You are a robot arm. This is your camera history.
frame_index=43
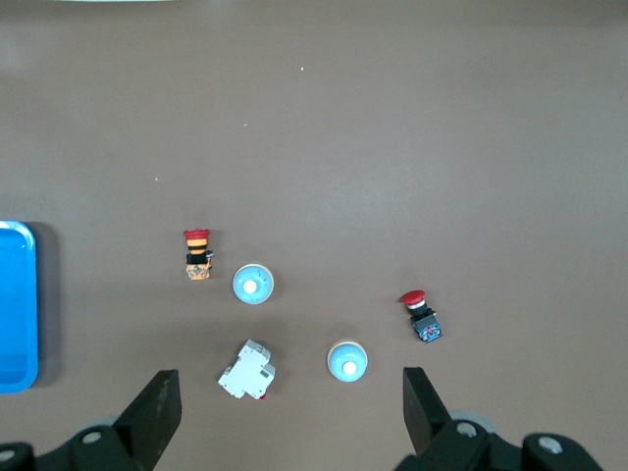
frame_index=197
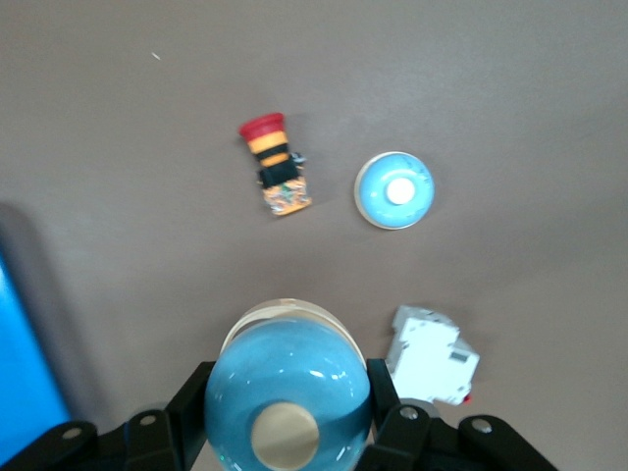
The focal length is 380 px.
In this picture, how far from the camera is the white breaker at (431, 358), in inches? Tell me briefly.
It's about 12.0 inches away.

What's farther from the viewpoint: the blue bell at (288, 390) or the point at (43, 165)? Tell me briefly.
The point at (43, 165) is the more distant one.

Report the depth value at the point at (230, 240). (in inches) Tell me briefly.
The depth is 13.1 inches.

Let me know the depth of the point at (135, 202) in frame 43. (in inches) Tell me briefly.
Its depth is about 23.8 inches.

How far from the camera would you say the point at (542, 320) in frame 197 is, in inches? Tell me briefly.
Roughly 13.3 inches.

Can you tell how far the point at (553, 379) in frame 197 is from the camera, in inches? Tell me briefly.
Its depth is about 13.6 inches.

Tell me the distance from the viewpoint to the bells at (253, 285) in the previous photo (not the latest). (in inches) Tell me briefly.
Somewhere near 22.5 inches.

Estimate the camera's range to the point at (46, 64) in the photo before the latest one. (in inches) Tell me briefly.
Somewhere near 23.5 inches.

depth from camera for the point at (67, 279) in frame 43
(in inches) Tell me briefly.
Approximately 23.8 inches.

